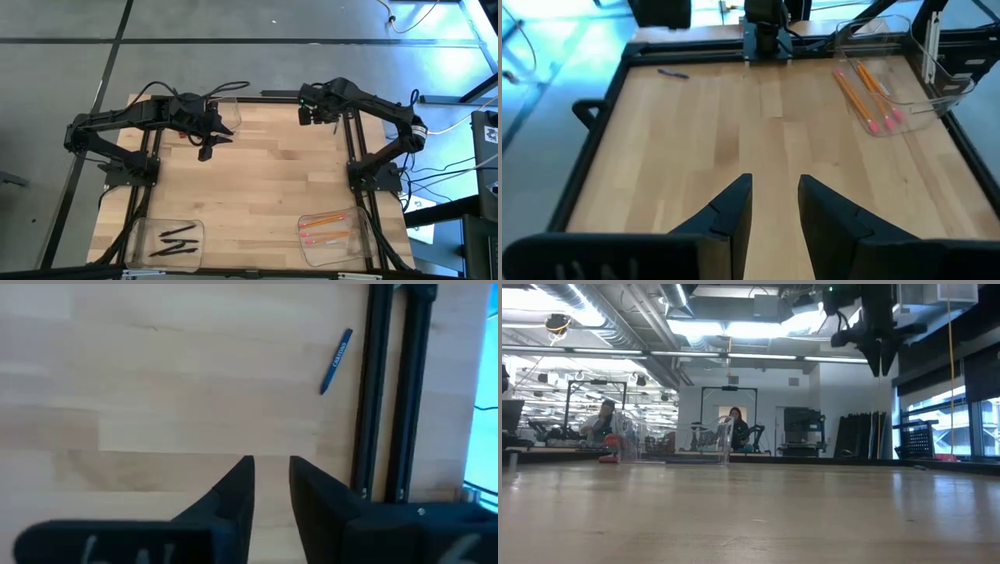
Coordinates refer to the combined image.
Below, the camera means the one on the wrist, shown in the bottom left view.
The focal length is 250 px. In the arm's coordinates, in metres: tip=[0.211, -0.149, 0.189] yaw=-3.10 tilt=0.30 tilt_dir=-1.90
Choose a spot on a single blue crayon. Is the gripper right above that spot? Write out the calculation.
Single blue crayon: pixel (335, 360)
Where the gripper would land: (237, 424)
Gap right in the image ≈ 0.127 m
Gap up in the image ≈ 0.082 m
Image right, in the arm's axes = (cos(yaw), sin(yaw)) = (cos(-3.10), sin(-3.10)) = (-0.999, -0.042)
Image up, in the arm's axes = (-sin(yaw), cos(yaw)) = (0.042, -0.999)
Move = gap right × image right + gap up × image up = 0.127 × (-0.999, -0.042) + 0.082 × (0.042, -0.999) = (-0.123, -0.087) m
New position = tip + move = (0.211, -0.149) + (-0.123, -0.087) = (0.088, -0.236) m
Distance to move = √((-0.123)² + (-0.087)²) = 0.151 m
Lined up (within 0.02 m)? 0.151 ≥ 0.02, so no
